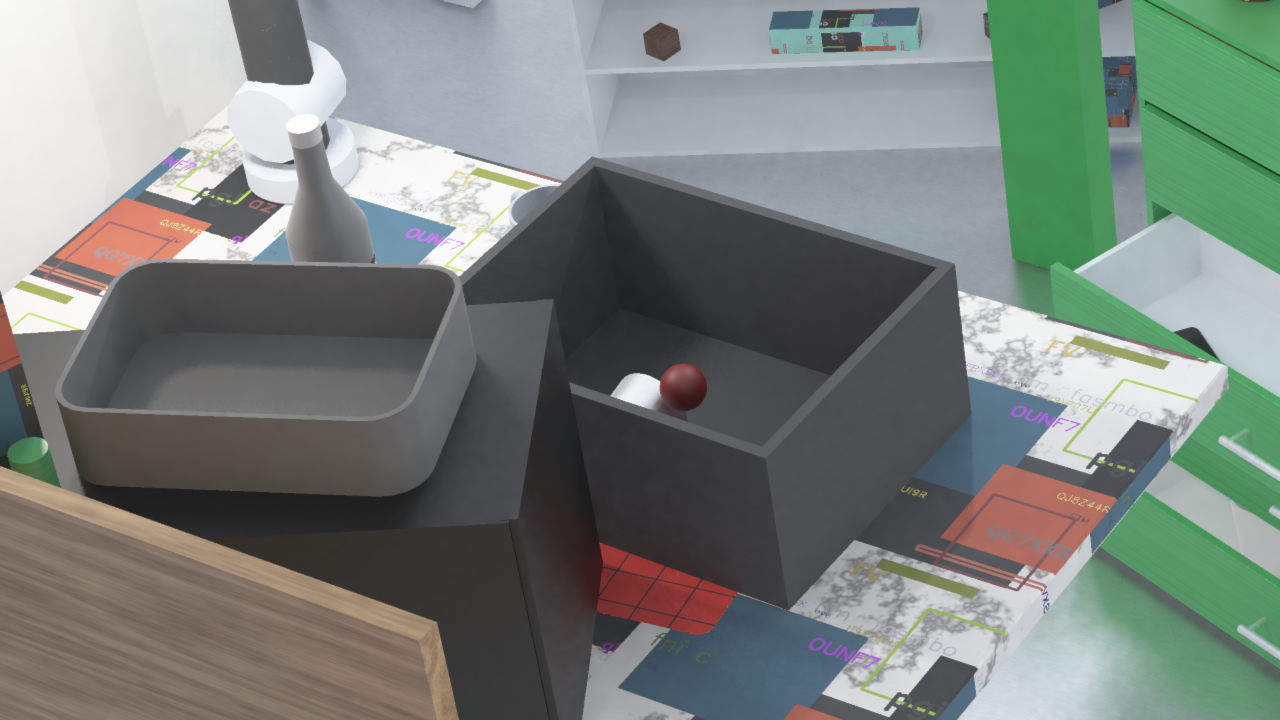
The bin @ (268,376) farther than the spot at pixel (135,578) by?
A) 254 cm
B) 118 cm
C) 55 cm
C) 55 cm
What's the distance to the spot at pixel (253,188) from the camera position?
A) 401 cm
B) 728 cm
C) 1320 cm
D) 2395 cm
A) 401 cm
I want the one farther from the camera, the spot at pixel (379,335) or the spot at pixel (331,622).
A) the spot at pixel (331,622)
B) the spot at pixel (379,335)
B) the spot at pixel (379,335)
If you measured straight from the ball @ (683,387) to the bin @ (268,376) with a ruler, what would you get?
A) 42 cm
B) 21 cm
A) 42 cm
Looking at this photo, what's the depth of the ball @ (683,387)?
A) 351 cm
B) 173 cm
A) 351 cm
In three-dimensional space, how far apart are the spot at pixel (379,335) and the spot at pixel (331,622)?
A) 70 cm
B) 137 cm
A) 70 cm
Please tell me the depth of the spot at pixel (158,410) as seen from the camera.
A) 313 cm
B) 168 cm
A) 313 cm
